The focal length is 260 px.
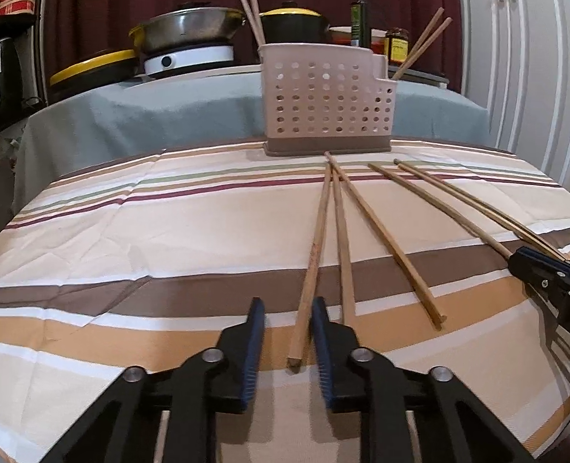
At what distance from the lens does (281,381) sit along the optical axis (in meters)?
0.100

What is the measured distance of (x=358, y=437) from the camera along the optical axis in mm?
76

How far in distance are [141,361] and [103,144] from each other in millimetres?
582

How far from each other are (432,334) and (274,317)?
8.4cm

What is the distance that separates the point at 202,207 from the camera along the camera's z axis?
0.743ft

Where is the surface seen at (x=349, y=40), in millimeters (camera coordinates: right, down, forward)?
(193, -583, 623)

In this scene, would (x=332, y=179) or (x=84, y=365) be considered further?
(x=332, y=179)

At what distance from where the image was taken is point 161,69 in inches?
19.96

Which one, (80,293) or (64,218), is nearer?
(80,293)

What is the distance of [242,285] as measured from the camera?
0.148 m

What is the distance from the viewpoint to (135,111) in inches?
18.04

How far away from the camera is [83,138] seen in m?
0.461

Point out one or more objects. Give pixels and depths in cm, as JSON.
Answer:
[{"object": "striped desk", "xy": [118, 243], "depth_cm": 18.5}, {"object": "perforated holder", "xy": [326, 102], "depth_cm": 29.9}]

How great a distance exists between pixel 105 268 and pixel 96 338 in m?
0.065

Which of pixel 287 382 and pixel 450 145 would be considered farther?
pixel 450 145

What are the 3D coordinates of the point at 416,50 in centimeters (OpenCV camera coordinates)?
(17.4, -24.6, 25.7)

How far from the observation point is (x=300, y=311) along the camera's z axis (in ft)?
0.409

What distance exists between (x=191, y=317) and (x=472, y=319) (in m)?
0.159
